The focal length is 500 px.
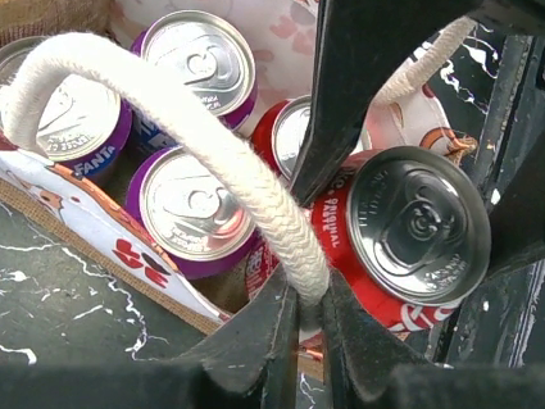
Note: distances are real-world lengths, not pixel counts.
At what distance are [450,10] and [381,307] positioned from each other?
0.10 m

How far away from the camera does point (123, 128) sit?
23.4cm

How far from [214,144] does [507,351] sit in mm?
388

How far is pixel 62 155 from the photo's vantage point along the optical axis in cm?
21.7

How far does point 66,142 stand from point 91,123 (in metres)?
0.01

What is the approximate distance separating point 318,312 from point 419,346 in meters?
0.29

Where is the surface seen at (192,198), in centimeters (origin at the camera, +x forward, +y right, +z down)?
(22.9, -3.5, -0.3)

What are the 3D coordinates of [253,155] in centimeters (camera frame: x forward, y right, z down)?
(10.1, -0.4, -1.0)

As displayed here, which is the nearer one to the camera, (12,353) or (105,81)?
(105,81)

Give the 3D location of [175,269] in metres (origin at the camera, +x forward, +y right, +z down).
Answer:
(0.194, -0.037, 0.025)

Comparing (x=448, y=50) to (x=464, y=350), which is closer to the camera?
(x=448, y=50)

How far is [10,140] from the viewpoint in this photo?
17.4 cm

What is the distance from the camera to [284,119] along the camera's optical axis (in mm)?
249

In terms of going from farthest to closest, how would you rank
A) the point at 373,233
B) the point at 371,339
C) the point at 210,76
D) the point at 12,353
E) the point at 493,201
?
the point at 493,201, the point at 12,353, the point at 210,76, the point at 373,233, the point at 371,339

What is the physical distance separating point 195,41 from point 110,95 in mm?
48

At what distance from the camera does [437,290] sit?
6.00 inches

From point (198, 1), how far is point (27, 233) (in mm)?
170

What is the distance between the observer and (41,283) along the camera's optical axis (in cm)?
31.1

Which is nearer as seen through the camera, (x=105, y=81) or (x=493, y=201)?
(x=105, y=81)

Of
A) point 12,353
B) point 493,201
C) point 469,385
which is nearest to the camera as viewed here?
point 469,385

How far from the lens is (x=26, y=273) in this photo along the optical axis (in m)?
0.31

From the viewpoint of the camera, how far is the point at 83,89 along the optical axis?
22.3 cm

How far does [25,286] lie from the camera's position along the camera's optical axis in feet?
1.01
